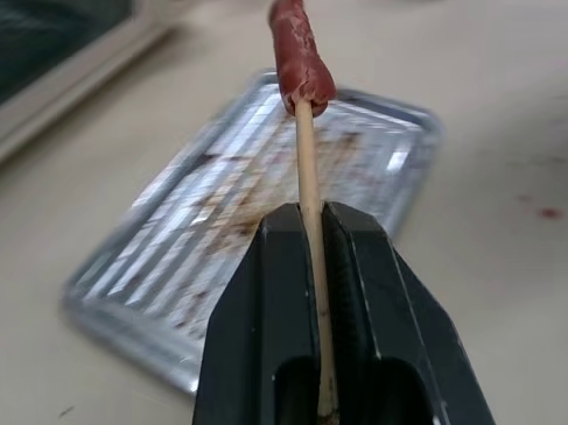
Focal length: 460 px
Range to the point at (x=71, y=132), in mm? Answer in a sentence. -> The point at (x=71, y=132) lies at roughly 316 mm from the camera.
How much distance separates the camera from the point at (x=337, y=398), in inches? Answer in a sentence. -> The point at (x=337, y=398) appears at a camera distance of 2.8 in.
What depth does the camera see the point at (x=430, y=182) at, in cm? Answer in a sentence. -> The depth of the point at (x=430, y=182) is 27.7 cm.
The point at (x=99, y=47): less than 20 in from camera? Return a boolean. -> true
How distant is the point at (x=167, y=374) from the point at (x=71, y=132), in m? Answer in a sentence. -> The straight-line distance between the point at (x=71, y=132) and the point at (x=167, y=374) is 0.194 m.
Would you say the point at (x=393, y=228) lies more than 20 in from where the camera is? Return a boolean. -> false
